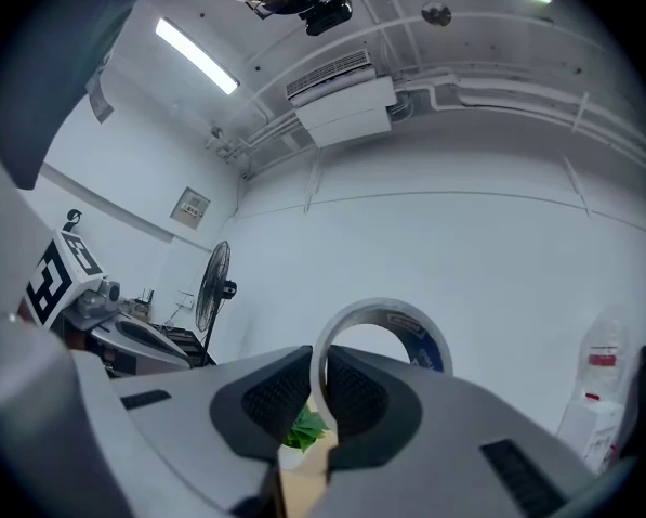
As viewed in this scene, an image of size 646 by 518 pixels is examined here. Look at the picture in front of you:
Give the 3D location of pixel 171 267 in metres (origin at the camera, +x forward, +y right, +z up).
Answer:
(1.914, -2.269, -0.103)

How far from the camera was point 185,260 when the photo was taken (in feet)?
6.833

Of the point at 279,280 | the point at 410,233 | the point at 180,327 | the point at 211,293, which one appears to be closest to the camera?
the point at 410,233

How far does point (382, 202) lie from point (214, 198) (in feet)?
8.597

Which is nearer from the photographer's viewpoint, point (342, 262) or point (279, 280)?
point (342, 262)

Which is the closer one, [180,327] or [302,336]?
[302,336]

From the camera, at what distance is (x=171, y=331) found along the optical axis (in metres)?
1.803

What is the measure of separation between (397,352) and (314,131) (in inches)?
83.04

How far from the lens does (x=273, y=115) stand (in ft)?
5.657

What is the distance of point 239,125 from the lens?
1854 mm

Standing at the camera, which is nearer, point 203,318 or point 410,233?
point 410,233

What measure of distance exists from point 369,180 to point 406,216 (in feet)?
1.820

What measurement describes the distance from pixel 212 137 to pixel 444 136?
10.149ft

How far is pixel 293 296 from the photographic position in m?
1.323

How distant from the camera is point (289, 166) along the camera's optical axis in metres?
2.298

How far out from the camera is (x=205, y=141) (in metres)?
2.053

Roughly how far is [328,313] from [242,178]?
2965mm

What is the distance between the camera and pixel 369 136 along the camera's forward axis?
68.08 inches

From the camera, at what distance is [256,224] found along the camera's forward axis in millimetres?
2081

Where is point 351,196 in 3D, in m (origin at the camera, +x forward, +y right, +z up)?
(1.454, 0.260, 0.575)

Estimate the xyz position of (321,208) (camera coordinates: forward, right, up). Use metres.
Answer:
(1.578, -0.009, 0.497)

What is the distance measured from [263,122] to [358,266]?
7.641 ft

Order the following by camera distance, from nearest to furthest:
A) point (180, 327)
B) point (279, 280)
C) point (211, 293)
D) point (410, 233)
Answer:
1. point (410, 233)
2. point (211, 293)
3. point (279, 280)
4. point (180, 327)
